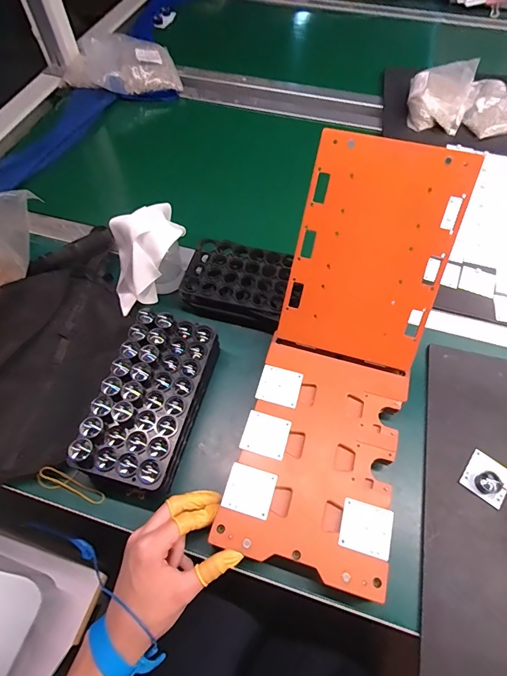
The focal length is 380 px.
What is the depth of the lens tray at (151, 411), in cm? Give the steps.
Opposite edges: (168, 313), (106, 480)
Real size ~ 20.7 cm
Apparent size = sqrt((168 - 106)**2 + (480 - 313)**2) = 178 px
Distance from the camera = focal length * real size / apparent size = 380 * 20.7 / 178 = 44.2 cm
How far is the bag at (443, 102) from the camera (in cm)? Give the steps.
Opposite edges: (450, 62), (450, 136)
Real size ~ 14.5 cm
Apparent size = 136 - 62 = 74 px
Distance from the camera = focal length * real size / apparent size = 380 * 14.5 / 74 = 74.5 cm
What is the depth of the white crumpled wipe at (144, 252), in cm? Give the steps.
Opposite edges: (144, 206), (156, 303)
Real size ~ 13.0 cm
Apparent size = sqrt((156 - 144)**2 + (303 - 206)**2) = 98 px
Distance from the camera = focal length * real size / apparent size = 380 * 13.0 / 98 = 50.4 cm
